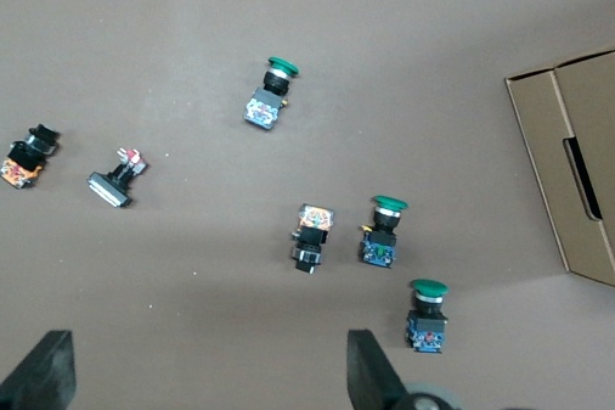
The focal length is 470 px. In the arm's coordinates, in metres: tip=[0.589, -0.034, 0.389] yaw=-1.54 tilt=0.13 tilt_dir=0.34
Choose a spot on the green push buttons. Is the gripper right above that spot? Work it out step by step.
Green push buttons: at (428, 318)
Going straight down, the gripper lands at: (244, 227)
Error right in the picture ~ 0.210 m
Error up in the picture ~ -0.104 m
Picture right, in the arm's axes = (cos(yaw), sin(yaw)) = (cos(-1.54), sin(-1.54)) = (0.031, -1.000)
Picture up, in the arm's axes = (-sin(yaw), cos(yaw)) = (1.000, 0.031)
Move = error right * picture right + error up * picture up = 0.210 * (0.031, -1.000) + (-0.104) * (1.000, 0.031) = (-0.097, -0.213) m
New position = tip + move = (0.589, -0.034) + (-0.097, -0.213) = (0.492, -0.247) m
Distance to move = sqrt((-0.097)**2 + (-0.213)**2) = 0.234 m
Lined up (within 0.02 m)? 0.234 >= 0.02, so no
